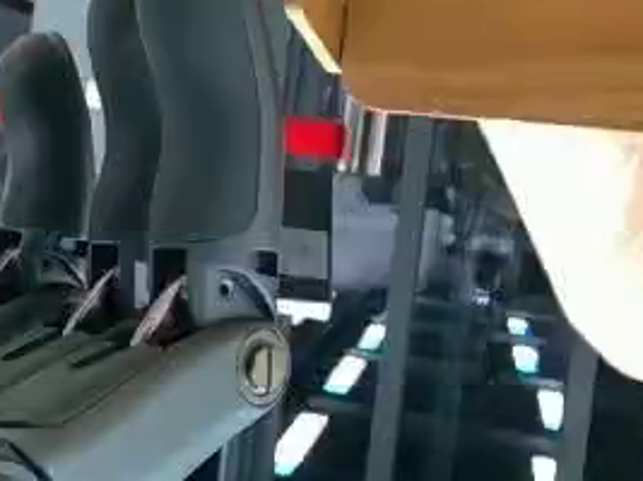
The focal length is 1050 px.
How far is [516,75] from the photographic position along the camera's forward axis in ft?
0.746

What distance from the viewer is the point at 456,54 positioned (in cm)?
23.2

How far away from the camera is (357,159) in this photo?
4.612ft

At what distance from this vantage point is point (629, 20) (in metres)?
0.219
